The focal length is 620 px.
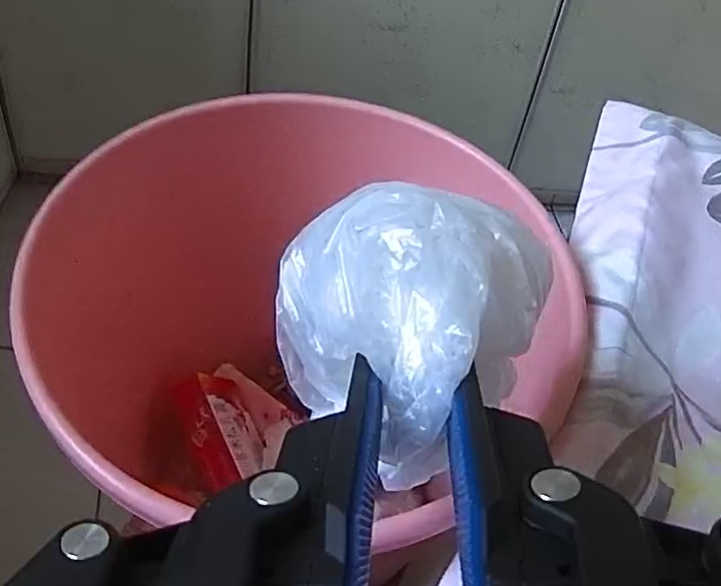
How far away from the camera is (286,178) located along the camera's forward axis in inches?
12.73

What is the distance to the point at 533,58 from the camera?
764mm

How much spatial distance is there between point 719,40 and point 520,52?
12.42 inches

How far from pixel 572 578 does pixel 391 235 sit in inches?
2.64

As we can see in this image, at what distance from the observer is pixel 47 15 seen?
0.670 metres

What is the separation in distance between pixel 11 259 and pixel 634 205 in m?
0.803

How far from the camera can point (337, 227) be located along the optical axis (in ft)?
0.383

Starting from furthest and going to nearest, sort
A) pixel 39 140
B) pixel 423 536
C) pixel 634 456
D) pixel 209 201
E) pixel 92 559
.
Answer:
pixel 39 140
pixel 209 201
pixel 634 456
pixel 423 536
pixel 92 559

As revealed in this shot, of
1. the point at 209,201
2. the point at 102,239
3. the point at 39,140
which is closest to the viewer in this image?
the point at 102,239

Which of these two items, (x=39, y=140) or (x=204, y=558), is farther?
(x=39, y=140)

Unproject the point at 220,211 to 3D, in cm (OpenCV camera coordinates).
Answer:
(-7.5, -4.2, 32.1)

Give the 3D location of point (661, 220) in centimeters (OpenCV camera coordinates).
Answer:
(14.8, -3.3, 27.7)

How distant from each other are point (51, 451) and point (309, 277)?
2.113 feet

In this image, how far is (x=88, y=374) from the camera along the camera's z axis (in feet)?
0.792

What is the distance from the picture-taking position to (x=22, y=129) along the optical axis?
801 mm

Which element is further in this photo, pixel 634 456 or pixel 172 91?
pixel 172 91

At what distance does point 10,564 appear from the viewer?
1.771ft

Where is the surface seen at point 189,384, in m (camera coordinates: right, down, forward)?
(-0.101, 0.055, 0.354)

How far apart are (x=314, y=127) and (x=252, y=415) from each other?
0.178 m

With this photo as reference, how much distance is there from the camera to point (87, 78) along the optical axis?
29.51 inches

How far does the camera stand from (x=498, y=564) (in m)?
0.071

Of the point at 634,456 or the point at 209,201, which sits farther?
the point at 209,201

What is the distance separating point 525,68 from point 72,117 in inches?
25.42
